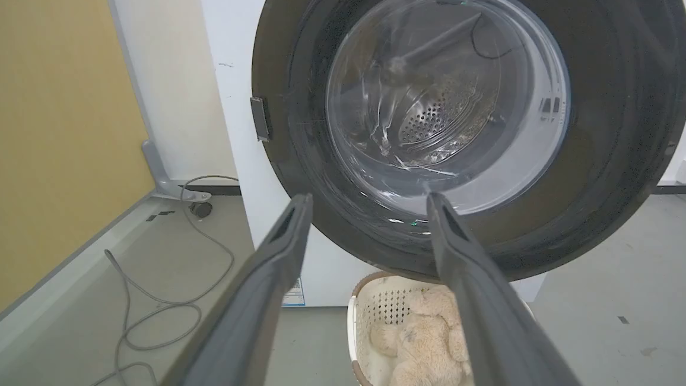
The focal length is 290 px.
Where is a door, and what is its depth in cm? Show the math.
Location: (621, 127)
Endpoints: (256, 129), (682, 129)
Size in the image = 682 - 256 = 426 px
Real size ~ 48.1 cm
Depth = focal length * real size / size in the image = 290 * 48.1 / 426 = 32.7 cm
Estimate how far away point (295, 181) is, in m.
0.445
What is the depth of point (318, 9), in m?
0.344
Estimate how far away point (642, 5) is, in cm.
25.4
